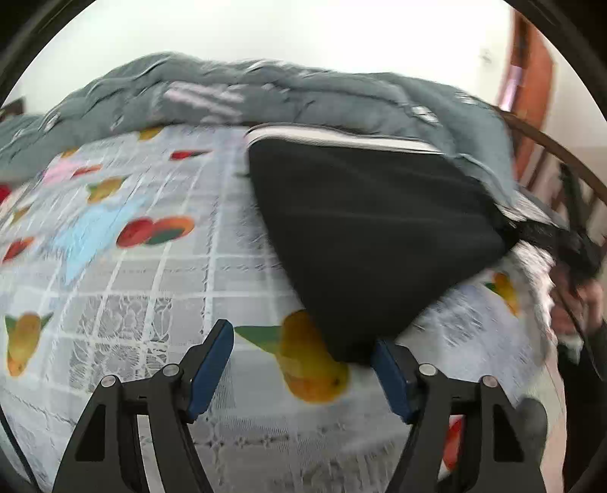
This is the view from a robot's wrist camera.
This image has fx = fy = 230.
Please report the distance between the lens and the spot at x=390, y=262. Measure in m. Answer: 0.132m.
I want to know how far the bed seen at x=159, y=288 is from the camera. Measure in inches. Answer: 5.2in.
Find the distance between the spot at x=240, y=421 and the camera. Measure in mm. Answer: 88mm.
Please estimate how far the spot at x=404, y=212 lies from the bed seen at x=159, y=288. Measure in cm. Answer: 18.6cm.
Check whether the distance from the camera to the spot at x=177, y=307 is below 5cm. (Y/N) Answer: N.
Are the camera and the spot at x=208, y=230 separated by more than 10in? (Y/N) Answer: N.
